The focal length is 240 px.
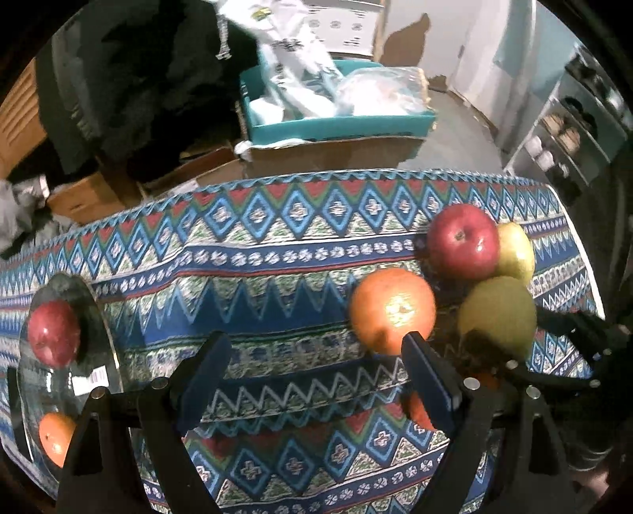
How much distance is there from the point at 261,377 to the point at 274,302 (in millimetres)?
59

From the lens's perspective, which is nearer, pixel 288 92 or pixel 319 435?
pixel 319 435

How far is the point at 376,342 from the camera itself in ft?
0.499

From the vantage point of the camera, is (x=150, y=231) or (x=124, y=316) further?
(x=150, y=231)

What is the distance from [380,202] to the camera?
0.230 meters

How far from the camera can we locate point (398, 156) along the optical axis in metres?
0.448

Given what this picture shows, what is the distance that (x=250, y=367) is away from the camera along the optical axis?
15.9 cm

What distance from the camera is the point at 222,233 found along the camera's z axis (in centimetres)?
19.1

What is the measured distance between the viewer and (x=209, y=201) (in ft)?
0.665

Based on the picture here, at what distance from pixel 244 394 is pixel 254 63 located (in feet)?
1.919

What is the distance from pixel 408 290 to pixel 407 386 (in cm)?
8.8

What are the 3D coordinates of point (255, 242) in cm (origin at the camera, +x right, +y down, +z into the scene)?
(-5.0, -2.1, 20.2)

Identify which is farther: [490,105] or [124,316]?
[490,105]

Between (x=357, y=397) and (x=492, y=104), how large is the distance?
180.7cm

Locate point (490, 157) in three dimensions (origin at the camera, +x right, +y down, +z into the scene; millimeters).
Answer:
(931, -575, 938)

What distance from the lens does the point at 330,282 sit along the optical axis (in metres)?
0.202

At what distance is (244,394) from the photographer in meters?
0.149
